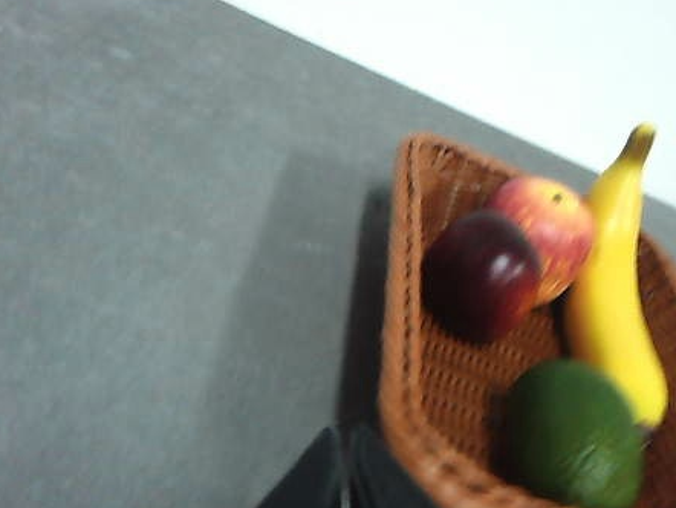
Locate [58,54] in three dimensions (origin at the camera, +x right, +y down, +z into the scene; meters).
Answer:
(-0.186, -0.133, 0.473)

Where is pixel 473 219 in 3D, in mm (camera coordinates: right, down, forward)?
(72, -18, 367)

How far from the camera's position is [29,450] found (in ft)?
0.780

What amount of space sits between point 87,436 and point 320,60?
1.655 ft

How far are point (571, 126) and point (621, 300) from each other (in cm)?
39.5

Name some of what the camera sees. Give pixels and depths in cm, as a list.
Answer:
- dark green avocado (575,435): 27.4 cm
- dark red-purple fruit (482,273): 35.0 cm
- yellow banana (612,286): 40.4 cm
- brown wicker basket (458,493): 22.3 cm

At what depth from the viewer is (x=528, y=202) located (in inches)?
15.76

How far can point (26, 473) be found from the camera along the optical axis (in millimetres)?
231

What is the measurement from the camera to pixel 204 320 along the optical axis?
0.323m

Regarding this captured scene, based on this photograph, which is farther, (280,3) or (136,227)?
(280,3)

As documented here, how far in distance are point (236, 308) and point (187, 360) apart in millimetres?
47

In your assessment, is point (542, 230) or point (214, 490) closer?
point (214, 490)

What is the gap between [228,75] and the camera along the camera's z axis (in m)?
0.563

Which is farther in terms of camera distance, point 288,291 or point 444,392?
point 288,291

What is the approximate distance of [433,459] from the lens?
22.7cm

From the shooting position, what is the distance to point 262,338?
12.96 inches

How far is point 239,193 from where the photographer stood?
1.396ft

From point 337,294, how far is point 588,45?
0.465m
